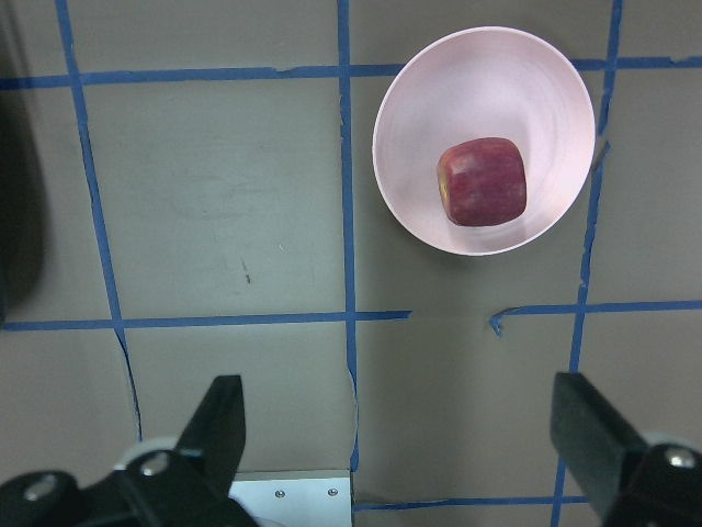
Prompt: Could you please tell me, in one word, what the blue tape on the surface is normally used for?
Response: Masking

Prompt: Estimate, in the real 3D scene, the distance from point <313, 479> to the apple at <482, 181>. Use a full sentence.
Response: Going straight from point <313, 479> to the apple at <482, 181> covers 37.9 cm.

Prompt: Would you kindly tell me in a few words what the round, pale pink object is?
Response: A pink bowl

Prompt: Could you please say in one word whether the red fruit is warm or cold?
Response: Unknown

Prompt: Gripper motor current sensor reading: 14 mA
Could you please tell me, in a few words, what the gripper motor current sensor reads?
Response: It reads 14 mA

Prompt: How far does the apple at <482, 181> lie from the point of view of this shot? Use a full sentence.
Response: The distance between the camera and the apple at <482, 181> comes out to 40.8 cm.

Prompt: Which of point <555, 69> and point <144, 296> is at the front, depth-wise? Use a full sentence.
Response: In this photo, of point <555, 69> and point <144, 296>, the one closer to the camera is point <555, 69>.

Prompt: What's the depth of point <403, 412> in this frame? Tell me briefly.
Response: The distance between the lens and point <403, 412> is 56.3 cm.

